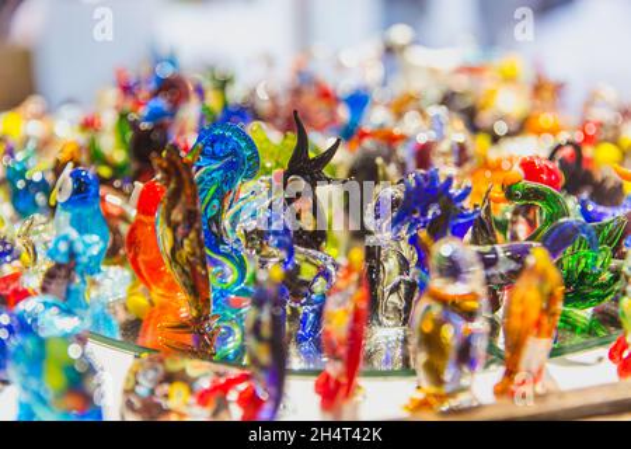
<question>Tell me the actual length of the orange glass figurine at x=154, y=271.</question>
<answer>Maybe 4.5 centimetres.</answer>
<question>Roughly how long would you say the murano glass ornament at x=215, y=199 is?</question>
<answer>About 6.3 centimetres.</answer>
